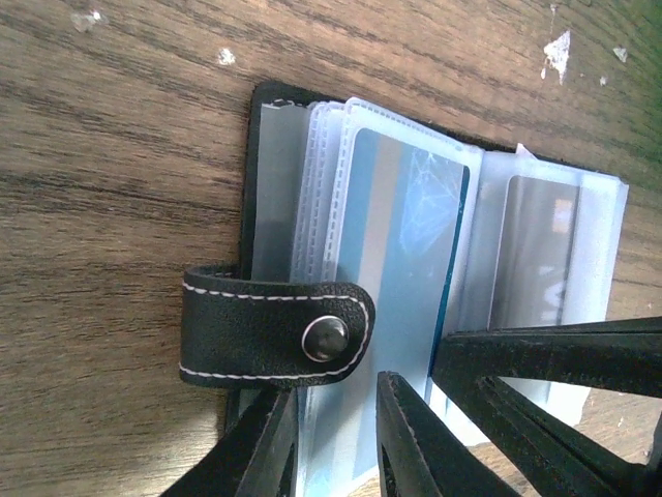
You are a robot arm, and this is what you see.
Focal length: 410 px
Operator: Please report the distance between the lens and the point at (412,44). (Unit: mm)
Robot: 113 mm
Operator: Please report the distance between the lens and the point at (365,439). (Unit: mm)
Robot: 109 mm
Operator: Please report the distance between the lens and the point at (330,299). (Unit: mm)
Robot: 79 mm
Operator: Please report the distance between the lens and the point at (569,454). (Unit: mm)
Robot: 108 mm
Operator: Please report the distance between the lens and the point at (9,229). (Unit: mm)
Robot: 74 mm
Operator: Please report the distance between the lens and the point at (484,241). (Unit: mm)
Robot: 126 mm
